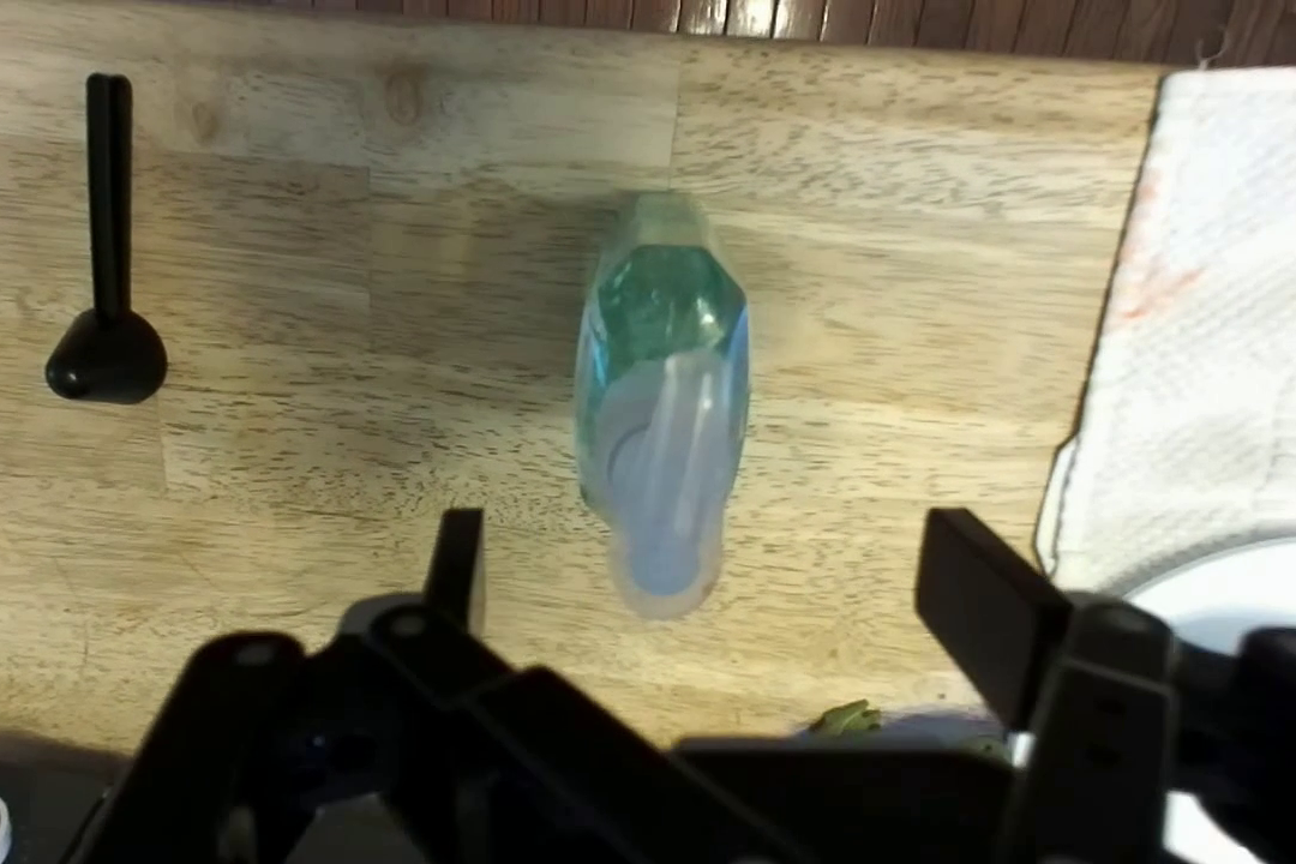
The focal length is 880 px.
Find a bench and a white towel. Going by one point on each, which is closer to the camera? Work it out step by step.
Bench: at (310, 359), depth ≈ 31.8 cm
White towel: at (1209, 301), depth ≈ 27.6 cm
Depths: 27.6 < 31.8
Closer: white towel
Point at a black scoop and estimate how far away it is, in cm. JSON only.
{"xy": [112, 240], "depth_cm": 30.3}
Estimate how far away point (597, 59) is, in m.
0.272
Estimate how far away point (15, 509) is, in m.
0.355
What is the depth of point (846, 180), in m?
0.275
